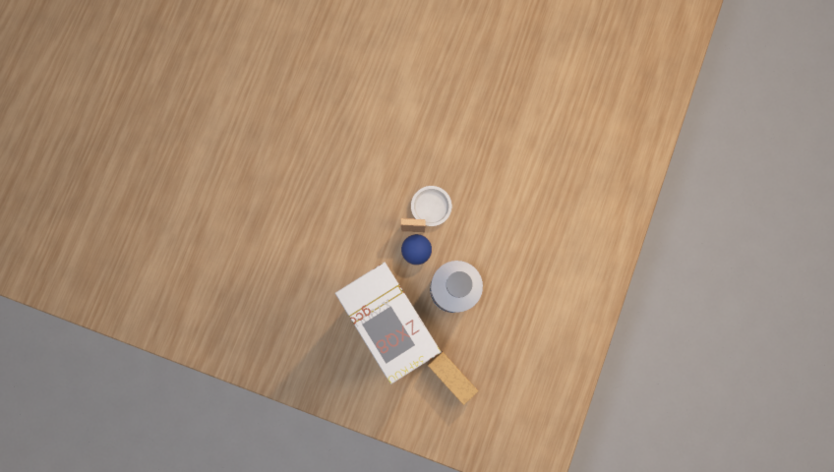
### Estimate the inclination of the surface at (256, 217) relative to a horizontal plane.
0°

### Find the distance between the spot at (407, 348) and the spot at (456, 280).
0.113 meters

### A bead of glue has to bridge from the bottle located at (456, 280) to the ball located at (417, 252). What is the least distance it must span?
0.021 meters

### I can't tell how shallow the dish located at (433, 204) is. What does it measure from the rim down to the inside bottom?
0.010 meters

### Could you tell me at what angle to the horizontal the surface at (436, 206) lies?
0°

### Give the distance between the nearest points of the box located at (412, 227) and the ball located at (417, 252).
0.006 meters

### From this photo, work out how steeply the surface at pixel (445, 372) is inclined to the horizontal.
0°

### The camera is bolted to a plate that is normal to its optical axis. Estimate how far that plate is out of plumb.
83°

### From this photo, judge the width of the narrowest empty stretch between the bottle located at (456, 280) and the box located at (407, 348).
0.028 meters

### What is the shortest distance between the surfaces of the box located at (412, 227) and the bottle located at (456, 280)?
0.057 meters

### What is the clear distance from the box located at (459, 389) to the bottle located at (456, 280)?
0.052 meters

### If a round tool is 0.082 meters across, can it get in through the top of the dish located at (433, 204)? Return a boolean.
False

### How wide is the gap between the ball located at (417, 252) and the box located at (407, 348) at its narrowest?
0.026 meters

